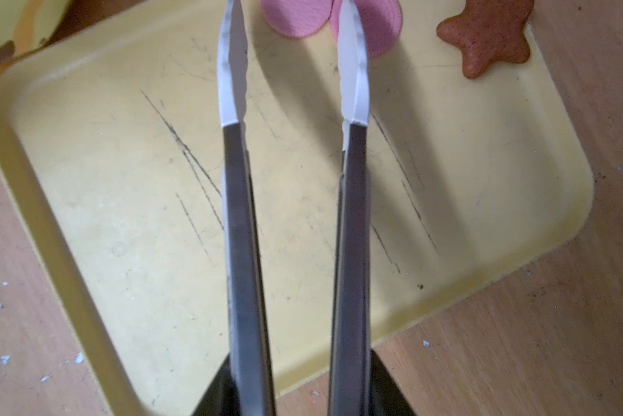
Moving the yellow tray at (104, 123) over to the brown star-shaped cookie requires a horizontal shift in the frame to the right.
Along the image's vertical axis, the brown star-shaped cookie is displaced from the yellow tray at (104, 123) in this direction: up.
